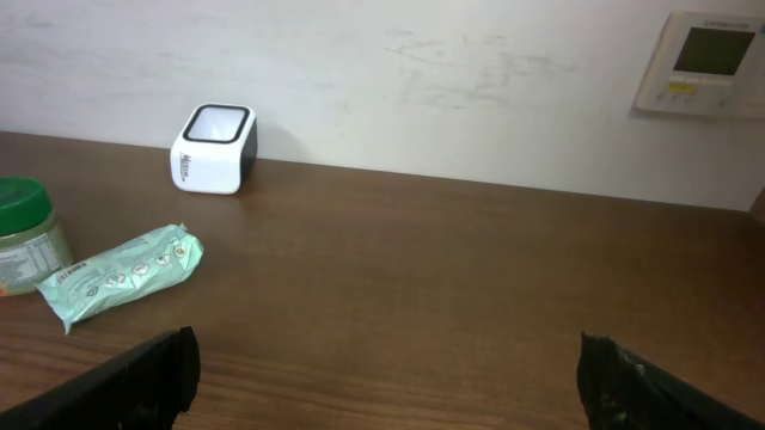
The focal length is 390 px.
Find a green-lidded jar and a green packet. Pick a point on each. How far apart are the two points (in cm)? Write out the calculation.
Green-lidded jar: at (36, 255), depth ≈ 32.1 cm
Green packet: at (152, 262), depth ≈ 33.3 cm
Difference in the image plane ≈ 9.1 cm
Depth difference = 33.3 - 32.1 = 1.2 cm
Total distance = √(difference in the image plane² + depth difference²) = √(9.1² + 1.2²) = 9.2 cm
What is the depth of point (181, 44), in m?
0.567
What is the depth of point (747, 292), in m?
0.435
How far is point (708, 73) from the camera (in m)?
0.532
